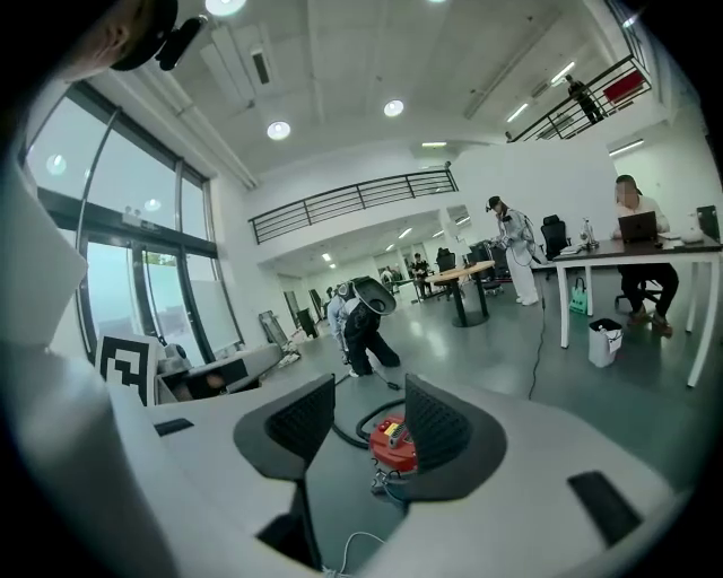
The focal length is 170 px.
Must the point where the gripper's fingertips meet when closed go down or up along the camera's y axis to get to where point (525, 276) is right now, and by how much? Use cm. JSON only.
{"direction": "up", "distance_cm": 27.8}

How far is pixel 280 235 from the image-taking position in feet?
13.366

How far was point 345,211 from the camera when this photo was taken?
4.297m

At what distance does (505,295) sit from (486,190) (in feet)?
8.920

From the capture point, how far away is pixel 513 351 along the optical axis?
48.98 inches

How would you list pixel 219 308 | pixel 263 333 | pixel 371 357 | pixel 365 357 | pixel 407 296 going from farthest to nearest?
pixel 407 296 → pixel 263 333 → pixel 219 308 → pixel 371 357 → pixel 365 357

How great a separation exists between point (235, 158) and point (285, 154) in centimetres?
139.3

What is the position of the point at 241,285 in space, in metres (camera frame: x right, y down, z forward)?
(-2.691, -0.154, 3.226)

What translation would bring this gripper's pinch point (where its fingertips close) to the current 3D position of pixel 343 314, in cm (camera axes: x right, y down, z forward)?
(-21.9, 17.8, 164.3)

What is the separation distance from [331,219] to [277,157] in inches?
98.51

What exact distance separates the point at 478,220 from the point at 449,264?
67.59 inches

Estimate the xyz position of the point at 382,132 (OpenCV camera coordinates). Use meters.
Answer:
(0.486, -4.703, 3.952)

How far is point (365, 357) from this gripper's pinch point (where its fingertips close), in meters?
1.885

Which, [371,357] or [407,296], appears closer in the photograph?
[371,357]

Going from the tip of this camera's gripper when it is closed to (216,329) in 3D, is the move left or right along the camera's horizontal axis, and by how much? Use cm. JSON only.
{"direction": "left", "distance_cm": 271.8}

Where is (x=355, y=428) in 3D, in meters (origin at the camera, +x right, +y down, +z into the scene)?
(-0.080, 1.033, 1.097)

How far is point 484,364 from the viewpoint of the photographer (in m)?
1.284

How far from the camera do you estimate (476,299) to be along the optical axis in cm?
304.0

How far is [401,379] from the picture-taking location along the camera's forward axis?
5.085 feet

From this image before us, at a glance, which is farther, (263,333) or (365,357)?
(263,333)

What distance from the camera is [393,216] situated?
167.48 inches

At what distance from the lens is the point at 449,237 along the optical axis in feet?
13.720

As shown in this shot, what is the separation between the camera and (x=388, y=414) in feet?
3.720

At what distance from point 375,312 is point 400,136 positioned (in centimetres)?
562.6

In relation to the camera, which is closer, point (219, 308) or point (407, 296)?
point (219, 308)

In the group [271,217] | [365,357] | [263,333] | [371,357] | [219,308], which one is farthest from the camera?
[271,217]

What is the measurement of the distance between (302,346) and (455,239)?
481.1cm
